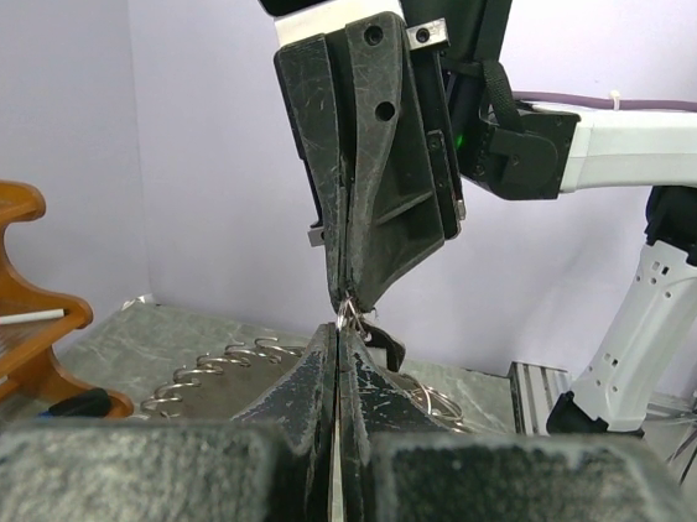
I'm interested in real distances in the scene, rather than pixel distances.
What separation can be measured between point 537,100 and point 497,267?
0.47 m

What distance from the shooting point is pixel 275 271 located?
890 mm

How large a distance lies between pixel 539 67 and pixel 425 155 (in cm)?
57.0

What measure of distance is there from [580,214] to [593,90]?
0.576 feet

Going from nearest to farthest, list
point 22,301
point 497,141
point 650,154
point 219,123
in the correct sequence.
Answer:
point 497,141 < point 650,154 < point 22,301 < point 219,123

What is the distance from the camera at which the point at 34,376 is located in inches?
25.28

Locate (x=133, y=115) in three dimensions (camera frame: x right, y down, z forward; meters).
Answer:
(-0.367, -0.247, 0.825)

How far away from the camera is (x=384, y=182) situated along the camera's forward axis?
199mm

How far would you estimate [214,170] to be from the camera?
841 millimetres

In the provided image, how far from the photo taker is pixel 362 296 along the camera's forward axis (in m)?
0.17

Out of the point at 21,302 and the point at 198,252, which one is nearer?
the point at 21,302

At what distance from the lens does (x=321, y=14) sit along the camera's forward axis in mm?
224

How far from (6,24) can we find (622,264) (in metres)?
0.90

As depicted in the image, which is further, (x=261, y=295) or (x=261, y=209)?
(x=261, y=295)

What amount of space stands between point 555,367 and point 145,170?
80.8cm

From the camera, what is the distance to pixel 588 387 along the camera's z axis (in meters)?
0.52

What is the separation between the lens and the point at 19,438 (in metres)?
0.03

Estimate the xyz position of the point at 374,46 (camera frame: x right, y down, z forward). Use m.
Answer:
(0.010, -0.085, 0.195)

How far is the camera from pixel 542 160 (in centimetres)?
31.2

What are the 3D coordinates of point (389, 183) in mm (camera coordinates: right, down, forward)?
(17, -32, 203)

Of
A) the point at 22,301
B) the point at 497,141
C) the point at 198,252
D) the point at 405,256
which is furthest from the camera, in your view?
the point at 198,252

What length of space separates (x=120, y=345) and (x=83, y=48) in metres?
0.46
